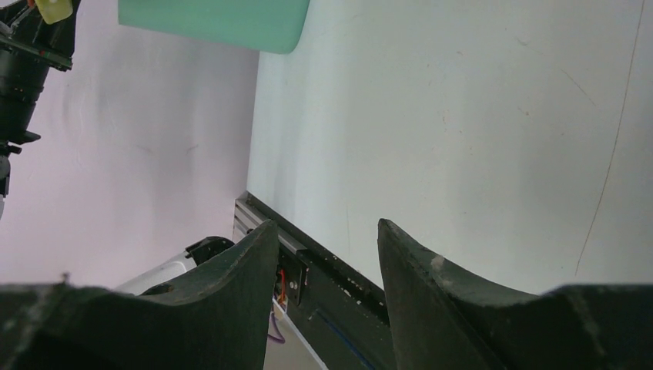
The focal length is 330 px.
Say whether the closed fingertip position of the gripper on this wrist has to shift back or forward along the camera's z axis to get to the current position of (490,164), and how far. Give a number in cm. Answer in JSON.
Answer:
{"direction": "forward", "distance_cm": 10.7}

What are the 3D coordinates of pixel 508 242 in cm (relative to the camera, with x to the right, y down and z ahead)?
(13.2, 4.1, 24.2)

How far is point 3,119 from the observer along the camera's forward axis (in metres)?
0.408

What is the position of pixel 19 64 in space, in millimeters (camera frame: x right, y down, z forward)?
(-374, -147, 396)

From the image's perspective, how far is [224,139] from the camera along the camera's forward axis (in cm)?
81.3

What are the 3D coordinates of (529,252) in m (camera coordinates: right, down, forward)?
(0.140, 0.046, 0.229)

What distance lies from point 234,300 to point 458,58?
11.06 inches

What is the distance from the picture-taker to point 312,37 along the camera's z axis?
1.699 feet

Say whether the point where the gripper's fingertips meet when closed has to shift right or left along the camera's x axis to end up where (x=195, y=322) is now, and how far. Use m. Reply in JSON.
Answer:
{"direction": "left", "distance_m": 0.022}

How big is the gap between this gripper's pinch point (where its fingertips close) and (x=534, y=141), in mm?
170

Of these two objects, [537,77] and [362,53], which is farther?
[362,53]

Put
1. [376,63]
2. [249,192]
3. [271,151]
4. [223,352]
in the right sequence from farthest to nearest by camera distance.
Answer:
[249,192] → [271,151] → [376,63] → [223,352]

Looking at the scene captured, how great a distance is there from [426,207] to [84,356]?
29.9 cm

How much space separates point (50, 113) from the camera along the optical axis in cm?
63.6

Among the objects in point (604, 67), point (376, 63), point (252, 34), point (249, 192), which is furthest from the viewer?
point (249, 192)

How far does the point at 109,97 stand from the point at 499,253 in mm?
761

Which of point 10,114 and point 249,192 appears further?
point 249,192

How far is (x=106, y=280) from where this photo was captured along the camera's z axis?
29.15 inches

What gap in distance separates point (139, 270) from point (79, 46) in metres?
0.489

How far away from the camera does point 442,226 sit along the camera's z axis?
0.968 feet

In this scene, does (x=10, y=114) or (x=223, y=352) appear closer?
(x=223, y=352)

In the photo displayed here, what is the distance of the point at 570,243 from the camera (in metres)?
0.208

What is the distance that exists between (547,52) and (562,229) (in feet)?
0.388

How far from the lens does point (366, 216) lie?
390 mm

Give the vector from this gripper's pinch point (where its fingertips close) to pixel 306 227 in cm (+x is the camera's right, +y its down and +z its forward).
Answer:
(-3.4, 4.6, 37.0)

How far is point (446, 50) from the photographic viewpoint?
11.59 inches

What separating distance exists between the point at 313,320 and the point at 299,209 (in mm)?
171
